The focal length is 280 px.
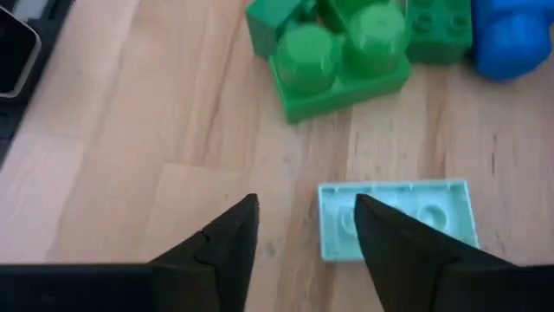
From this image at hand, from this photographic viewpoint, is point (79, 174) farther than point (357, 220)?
Yes

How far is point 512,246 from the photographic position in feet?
0.402

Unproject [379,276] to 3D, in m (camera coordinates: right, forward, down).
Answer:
(0.030, 0.084, 0.036)

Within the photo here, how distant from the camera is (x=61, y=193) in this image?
0.145 m

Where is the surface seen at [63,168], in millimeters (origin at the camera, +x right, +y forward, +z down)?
(-116, 149, 6)

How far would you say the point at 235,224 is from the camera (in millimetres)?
77

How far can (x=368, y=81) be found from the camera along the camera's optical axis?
5.10 inches

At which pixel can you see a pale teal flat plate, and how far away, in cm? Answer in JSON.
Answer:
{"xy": [412, 200], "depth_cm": 12.7}

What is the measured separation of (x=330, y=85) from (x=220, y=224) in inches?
3.22

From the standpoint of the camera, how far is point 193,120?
15.1 centimetres

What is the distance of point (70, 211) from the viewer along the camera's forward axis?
5.59 inches

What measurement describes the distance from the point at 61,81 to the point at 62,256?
0.101 meters

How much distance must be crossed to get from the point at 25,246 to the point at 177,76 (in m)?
0.115

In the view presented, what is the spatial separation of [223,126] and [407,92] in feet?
0.322

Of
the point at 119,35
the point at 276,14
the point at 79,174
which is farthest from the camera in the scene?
the point at 119,35

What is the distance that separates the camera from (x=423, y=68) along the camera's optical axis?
149mm

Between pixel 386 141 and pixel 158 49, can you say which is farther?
pixel 158 49

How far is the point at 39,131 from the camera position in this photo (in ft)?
0.512
